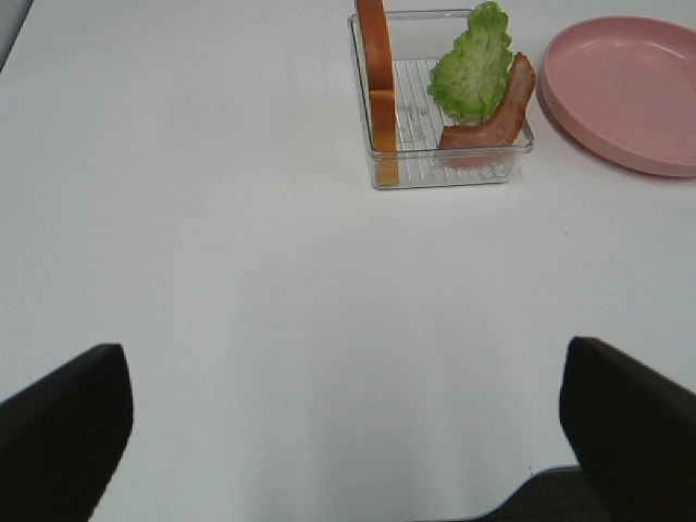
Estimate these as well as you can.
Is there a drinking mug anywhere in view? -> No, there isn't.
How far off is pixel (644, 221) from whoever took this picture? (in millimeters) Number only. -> 450
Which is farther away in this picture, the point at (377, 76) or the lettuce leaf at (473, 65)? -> lettuce leaf
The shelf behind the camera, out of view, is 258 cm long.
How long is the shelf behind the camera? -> The shelf behind the camera is 258 cm long.
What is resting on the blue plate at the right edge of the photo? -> The plate at the right edge is pink, not blue, and nothing can be seen on it.
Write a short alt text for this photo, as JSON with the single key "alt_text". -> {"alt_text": "A gripper's dark fingers over a white table with a clear basket of food items and a plate"}
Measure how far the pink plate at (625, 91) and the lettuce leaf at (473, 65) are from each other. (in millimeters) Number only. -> 156
